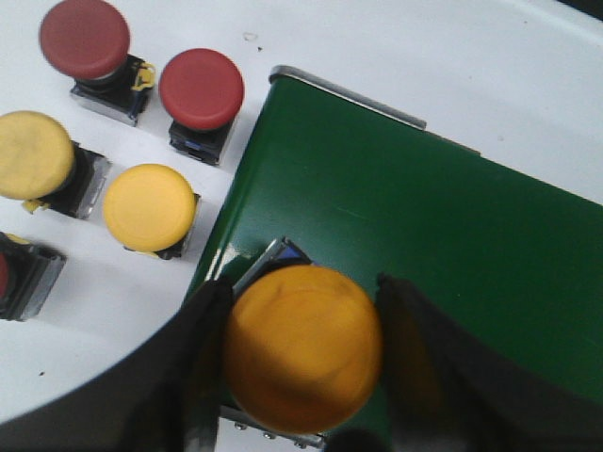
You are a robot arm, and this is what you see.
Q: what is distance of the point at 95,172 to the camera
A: 0.248 meters
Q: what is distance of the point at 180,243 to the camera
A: 0.239 meters
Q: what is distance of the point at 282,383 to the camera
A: 0.105 meters
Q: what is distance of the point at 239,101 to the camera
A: 0.214 meters
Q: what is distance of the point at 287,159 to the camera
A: 0.219 meters
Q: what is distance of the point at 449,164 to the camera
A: 0.232 meters
